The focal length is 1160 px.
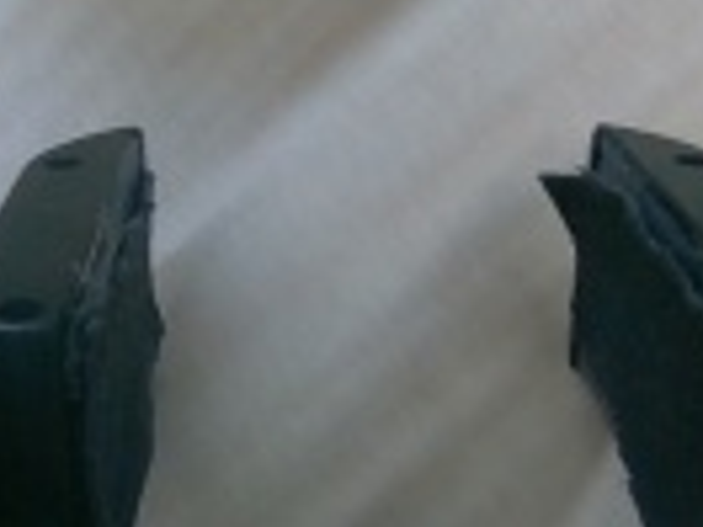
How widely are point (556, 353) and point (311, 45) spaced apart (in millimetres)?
40

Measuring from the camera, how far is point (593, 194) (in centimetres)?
9.4

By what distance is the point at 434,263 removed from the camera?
0.11m

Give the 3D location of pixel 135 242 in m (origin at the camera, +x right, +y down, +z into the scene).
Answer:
(-0.017, -0.002, 0.090)

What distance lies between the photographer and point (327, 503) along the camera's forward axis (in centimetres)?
10.8

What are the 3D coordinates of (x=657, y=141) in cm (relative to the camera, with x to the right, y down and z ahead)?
(2.5, -1.0, 9.5)

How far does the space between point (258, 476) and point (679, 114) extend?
55 millimetres

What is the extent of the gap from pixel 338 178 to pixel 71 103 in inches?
1.12

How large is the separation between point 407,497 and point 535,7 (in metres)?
0.05

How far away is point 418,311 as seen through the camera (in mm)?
113

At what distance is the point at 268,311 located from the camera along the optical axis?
0.11m

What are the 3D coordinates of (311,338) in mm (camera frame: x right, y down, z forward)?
(-4, 7, 112)

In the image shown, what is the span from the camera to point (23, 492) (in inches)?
2.91

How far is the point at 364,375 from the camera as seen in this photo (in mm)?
111

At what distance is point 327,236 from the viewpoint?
0.11 meters

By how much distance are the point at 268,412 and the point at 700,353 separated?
0.04 metres

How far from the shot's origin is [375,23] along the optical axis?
4.71 inches

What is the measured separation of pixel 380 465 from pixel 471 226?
0.03 m
